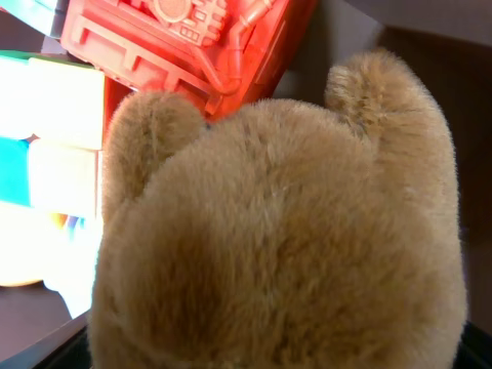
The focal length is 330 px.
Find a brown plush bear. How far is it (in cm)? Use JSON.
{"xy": [283, 224], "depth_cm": 5.6}
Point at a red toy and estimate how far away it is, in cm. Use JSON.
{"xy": [191, 51], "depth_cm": 8.7}
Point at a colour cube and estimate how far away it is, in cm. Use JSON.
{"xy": [33, 123], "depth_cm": 10.4}
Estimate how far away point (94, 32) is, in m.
0.09
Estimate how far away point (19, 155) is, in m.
0.11
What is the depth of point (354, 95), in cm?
6.7
